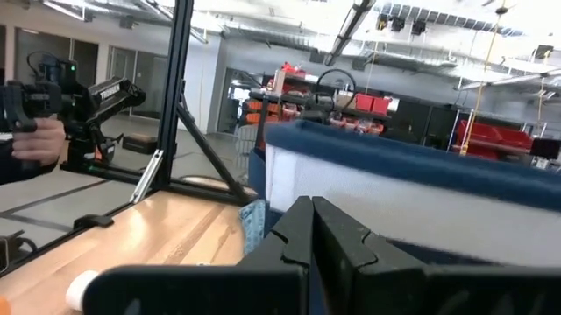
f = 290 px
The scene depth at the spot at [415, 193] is 4.7 inches.
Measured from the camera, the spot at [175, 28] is 26.4 inches away.
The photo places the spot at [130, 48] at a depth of 188.6 inches.
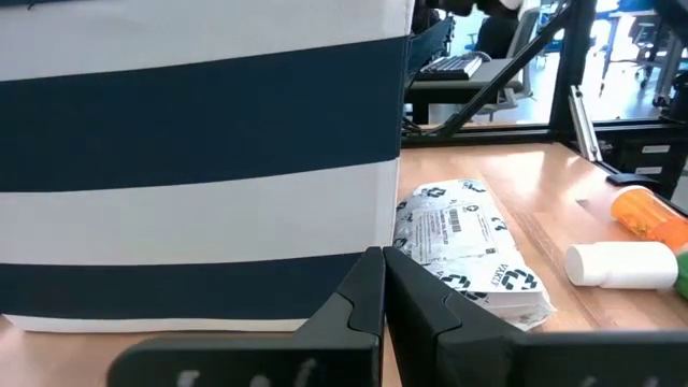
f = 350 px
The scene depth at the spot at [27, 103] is 6.7 inches.
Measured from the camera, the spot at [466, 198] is 14.8 inches away.
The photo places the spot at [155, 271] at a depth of 9.4 inches.
